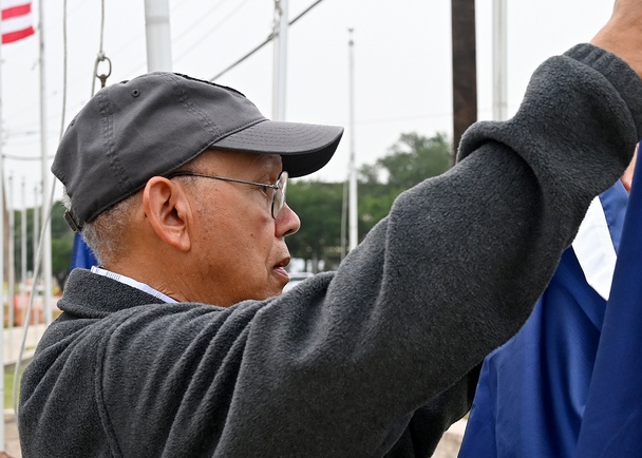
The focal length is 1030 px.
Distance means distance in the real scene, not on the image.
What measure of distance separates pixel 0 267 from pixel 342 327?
4.71m

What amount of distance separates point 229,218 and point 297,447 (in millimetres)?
507

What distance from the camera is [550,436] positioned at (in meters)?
1.61

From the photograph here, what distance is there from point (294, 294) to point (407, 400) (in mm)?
175

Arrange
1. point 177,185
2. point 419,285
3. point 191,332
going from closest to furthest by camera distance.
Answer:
point 419,285, point 191,332, point 177,185

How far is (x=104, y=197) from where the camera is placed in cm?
156

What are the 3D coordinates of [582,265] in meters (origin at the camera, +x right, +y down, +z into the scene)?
(0.42, 0.06, 1.66)

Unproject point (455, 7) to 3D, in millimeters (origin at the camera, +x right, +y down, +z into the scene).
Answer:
(915, -1505, 7095)

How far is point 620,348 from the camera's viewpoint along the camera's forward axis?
129 cm

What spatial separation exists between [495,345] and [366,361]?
5.6 inches

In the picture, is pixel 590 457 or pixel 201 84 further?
pixel 201 84

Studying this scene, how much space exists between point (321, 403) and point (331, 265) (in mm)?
59372

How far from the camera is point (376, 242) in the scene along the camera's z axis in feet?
3.66

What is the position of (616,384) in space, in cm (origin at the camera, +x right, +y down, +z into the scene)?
(37, 19, 128)

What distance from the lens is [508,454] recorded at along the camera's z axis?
1636mm

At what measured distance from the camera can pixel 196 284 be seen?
1569 mm

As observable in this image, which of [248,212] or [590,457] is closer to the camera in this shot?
[590,457]

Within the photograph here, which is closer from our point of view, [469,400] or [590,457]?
[590,457]

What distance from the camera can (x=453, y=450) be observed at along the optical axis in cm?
881

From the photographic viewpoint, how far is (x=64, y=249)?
61.6 m

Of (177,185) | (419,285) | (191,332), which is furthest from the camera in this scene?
(177,185)

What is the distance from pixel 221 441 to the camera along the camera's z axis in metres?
1.13

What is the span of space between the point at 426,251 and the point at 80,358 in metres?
0.55
